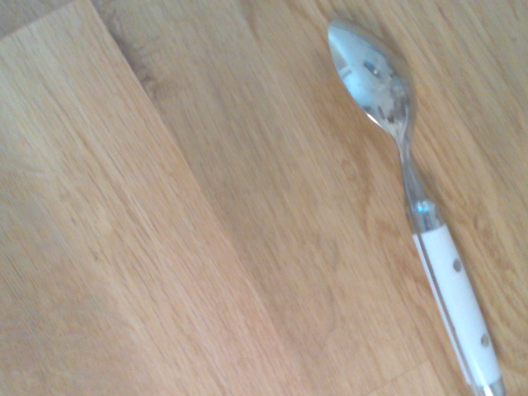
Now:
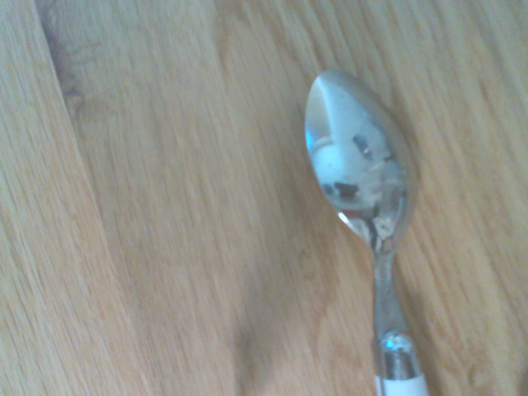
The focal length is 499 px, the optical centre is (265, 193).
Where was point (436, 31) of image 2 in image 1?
out of view
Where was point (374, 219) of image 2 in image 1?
[393, 123]
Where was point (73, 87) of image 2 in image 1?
[147, 75]
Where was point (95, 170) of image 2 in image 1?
[177, 135]
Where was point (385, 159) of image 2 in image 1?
[390, 75]
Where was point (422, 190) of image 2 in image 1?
[417, 97]
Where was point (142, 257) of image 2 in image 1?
[228, 192]
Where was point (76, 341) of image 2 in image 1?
[193, 266]
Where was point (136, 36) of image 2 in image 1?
[186, 26]
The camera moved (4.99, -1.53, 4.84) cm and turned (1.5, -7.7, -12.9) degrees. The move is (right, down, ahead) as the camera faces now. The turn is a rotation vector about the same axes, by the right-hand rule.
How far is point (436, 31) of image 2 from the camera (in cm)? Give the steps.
Match in image 1: out of view, so can't triangulate
Depth by eye ≈ 14.9 cm
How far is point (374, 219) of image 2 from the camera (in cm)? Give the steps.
Match in image 1: (393, 123)
Lens distortion: small
Corrected for the turn = (393, 123) rotated by (-1.5, 7.7, 12.9) degrees = (478, 173)
Disparity in x = 478 - 374 = 104 px
Pixels from centre = 478 - 265 = 213 px
Depth = (focal length · move right - pixels from centre · move ahead) / disparity = (499 · 4.99 - 213 · 4.84) / 104 = (2490.01 - 1030.92) / 104 = 1459.09 / 104 = 14.0 cm
